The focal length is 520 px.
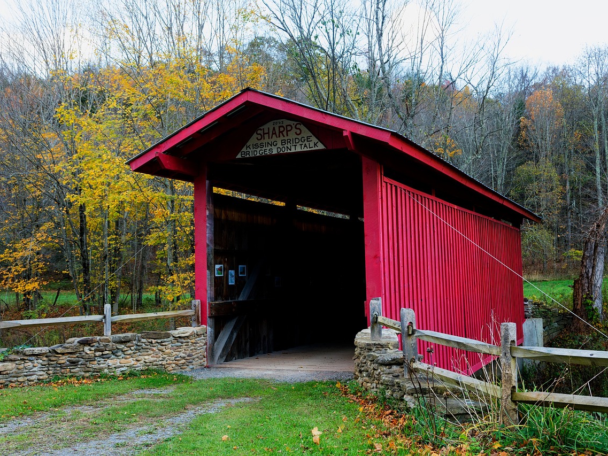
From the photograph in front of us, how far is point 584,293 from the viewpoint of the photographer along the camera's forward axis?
48.0 feet

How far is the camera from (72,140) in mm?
15298

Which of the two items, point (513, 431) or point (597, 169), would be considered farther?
point (597, 169)

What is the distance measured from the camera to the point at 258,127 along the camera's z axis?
8845mm

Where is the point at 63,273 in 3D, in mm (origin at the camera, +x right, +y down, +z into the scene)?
(-10863, 2083, 23963)

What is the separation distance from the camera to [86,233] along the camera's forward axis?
55.7 feet

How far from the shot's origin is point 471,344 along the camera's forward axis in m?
4.61

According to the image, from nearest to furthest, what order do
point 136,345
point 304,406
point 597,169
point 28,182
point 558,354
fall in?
point 558,354 < point 304,406 < point 136,345 < point 28,182 < point 597,169

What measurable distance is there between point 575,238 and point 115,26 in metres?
24.6

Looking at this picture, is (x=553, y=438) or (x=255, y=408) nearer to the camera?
(x=553, y=438)

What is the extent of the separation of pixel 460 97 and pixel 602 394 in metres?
16.8

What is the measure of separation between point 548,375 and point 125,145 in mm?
12029

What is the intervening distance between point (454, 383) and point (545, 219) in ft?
83.1

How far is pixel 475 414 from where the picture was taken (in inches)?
175

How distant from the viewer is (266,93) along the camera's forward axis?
800 cm

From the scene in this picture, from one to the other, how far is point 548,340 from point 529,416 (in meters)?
12.8

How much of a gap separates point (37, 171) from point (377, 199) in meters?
12.5

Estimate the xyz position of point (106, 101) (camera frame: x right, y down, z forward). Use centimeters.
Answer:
(-540, -346, 1447)

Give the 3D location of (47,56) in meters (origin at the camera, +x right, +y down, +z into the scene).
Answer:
(-7.83, -5.24, 16.21)

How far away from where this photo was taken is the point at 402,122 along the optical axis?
19.2 m

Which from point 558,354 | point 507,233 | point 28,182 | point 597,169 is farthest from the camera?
point 597,169

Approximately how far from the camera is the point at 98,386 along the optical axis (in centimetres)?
779
